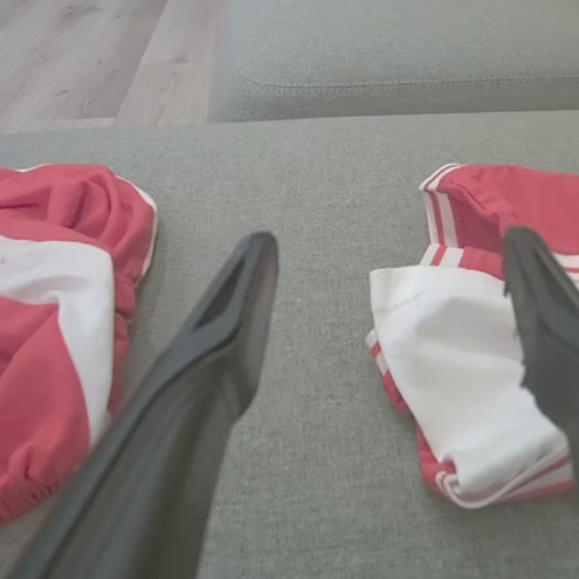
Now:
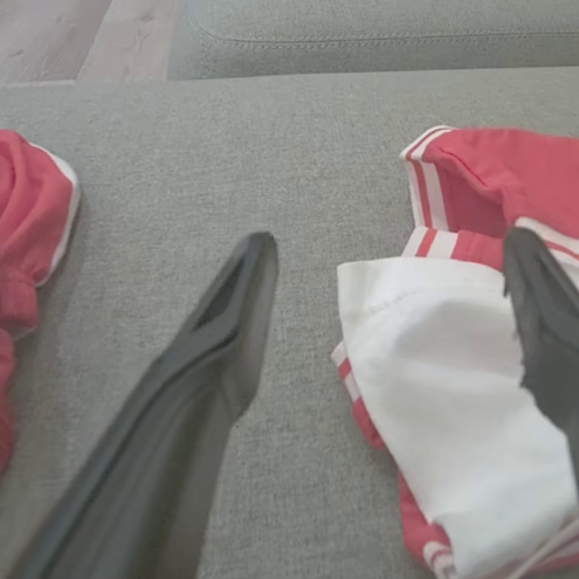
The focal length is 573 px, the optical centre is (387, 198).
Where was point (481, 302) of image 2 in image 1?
[481, 299]
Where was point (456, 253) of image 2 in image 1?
[463, 263]
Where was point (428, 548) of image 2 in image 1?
[439, 475]
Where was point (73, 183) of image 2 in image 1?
[153, 208]
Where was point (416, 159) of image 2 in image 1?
[432, 190]
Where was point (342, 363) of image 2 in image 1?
[373, 345]
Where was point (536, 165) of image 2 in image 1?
[529, 195]
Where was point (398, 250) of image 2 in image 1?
[416, 261]
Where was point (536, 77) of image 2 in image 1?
[538, 120]
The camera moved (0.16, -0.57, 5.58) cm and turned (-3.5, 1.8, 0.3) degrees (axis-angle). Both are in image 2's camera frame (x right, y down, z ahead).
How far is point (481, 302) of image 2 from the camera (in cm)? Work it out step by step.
Match in image 1: (481, 299)
Lens distortion: small
Without the rotation = (481, 299) rotated by (3.5, -1.8, -0.3) degrees = (462, 262)
Parallax in y = 262 - 302 = -40 px
Pixels from centre = 262 - 198 = 64 px
Depth = (focal length * move down - pixels from centre * move ahead) / parallax = (573 * (-0.57) - 64 * 5.58) / (-40) = (-326.61 - 357.12) / (-40) = -683.73 / (-40) = 17.1 cm
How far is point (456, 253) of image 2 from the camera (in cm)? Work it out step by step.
Match in image 1: (463, 263)
Lens distortion: small
Without the rotation = (463, 263) rotated by (3.5, -1.8, -0.3) degrees = (445, 227)
Parallax in y = 227 - 253 = -26 px
Pixels from centre = 227 - 198 = 29 px
Depth = (focal length * move down - pixels from centre * move ahead) / parallax = (573 * (-0.57) - 29 * 5.58) / (-26) = (-326.61 - 161.82) / (-26) = -488.43 / (-26) = 18.8 cm
